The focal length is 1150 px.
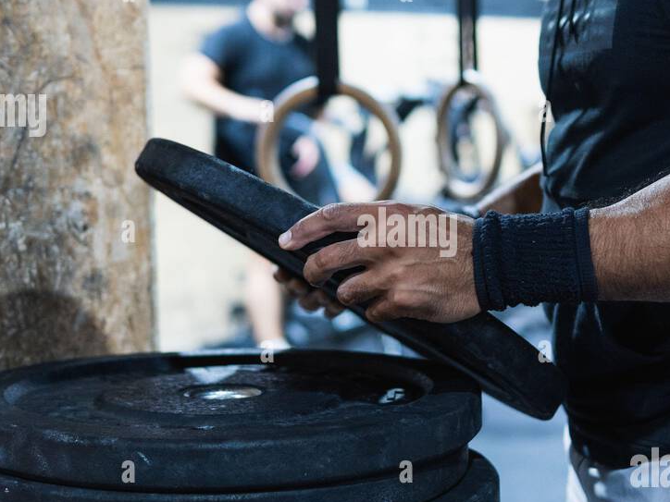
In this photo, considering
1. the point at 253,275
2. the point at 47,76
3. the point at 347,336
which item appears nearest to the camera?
the point at 47,76

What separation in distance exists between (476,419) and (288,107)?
981 mm

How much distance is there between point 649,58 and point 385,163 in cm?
484

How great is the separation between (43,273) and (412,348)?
451 mm

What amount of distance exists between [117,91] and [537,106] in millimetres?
5871

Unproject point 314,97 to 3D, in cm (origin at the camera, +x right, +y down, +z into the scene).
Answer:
(-3, -25, 185)

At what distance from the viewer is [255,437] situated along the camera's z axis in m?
0.95

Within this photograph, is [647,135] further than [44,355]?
No

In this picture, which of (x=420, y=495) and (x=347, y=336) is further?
(x=347, y=336)

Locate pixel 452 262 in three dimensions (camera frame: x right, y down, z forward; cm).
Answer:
(11, 1, 104)

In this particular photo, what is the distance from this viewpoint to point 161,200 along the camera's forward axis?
4897 mm

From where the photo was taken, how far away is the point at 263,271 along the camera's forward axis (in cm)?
431

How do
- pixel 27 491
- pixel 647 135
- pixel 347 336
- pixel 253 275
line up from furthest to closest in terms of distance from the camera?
pixel 347 336
pixel 253 275
pixel 647 135
pixel 27 491

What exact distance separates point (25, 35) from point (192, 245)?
3797 mm

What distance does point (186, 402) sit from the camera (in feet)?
3.84

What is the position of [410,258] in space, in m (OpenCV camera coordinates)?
(0.07, 0.01, 1.04)

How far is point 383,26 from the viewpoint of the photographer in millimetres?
6308

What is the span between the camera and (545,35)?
1323mm

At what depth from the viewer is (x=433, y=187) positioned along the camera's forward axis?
21.5ft

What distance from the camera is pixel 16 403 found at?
1164 millimetres

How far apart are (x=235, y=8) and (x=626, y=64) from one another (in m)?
4.48

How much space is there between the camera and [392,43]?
635 centimetres

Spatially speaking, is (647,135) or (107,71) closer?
(647,135)
